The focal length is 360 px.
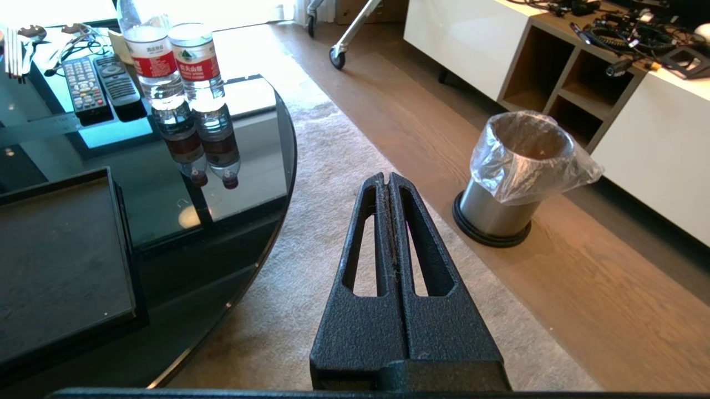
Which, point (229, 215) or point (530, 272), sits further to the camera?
point (530, 272)

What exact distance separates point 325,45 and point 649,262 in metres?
1.64

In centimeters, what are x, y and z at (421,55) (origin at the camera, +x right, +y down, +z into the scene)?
(33.8, -77.9, 183.6)

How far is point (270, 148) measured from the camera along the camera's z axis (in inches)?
21.55

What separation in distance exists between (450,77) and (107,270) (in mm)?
1641

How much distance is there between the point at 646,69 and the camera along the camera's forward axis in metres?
0.89

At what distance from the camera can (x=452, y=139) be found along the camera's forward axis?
1354mm

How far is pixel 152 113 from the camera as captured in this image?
0.59 metres

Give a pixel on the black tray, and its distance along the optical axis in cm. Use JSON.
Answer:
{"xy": [55, 260], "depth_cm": 37.8}

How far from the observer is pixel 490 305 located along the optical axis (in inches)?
35.03

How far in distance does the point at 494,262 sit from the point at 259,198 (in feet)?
2.39

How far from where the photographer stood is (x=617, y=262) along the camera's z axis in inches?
39.45

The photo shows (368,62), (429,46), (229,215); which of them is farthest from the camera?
(368,62)

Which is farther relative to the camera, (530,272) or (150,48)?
(530,272)

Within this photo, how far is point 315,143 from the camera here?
1.28 m

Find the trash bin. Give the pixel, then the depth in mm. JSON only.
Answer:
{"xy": [516, 177], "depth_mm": 792}

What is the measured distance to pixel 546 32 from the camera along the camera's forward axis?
115.6 centimetres

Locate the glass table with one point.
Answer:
(243, 138)

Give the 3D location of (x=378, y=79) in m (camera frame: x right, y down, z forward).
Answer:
(0.106, -0.589, 1.647)

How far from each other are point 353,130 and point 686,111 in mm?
933
